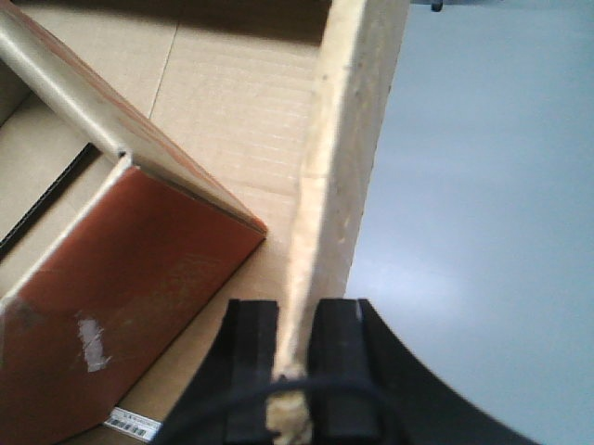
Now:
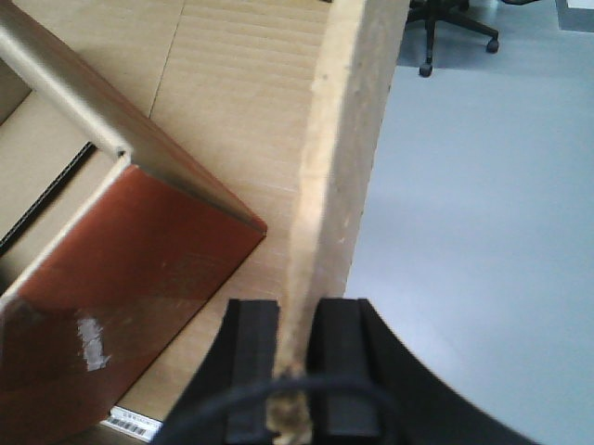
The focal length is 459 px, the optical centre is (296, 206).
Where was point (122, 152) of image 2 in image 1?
[123, 153]
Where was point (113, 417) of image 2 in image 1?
[113, 418]
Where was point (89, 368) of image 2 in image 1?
[89, 369]
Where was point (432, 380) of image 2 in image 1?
on the gripper
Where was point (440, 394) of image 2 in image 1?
on the gripper
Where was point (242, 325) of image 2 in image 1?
on the gripper
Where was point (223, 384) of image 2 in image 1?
on the gripper
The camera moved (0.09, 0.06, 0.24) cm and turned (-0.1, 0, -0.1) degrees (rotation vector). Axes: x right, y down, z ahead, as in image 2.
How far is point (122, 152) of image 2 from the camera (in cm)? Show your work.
Match in image 1: (123, 153)
Lens distortion: small
Corrected for the turn = (123, 153) rotated by (0.1, 0, 0.1) degrees = (123, 152)
Disparity in x = 123 - 122 = 1 px, too small to triangulate
Depth by eye: about 19.3 cm
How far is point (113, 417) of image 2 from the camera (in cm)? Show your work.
Match in image 1: (113, 418)
Lens distortion: small
Corrected for the turn = (113, 418) rotated by (0.1, 0, 0.1) degrees = (113, 417)
Disparity in x = 113 - 113 = 0 px, too small to triangulate
Depth by eye: about 28.3 cm
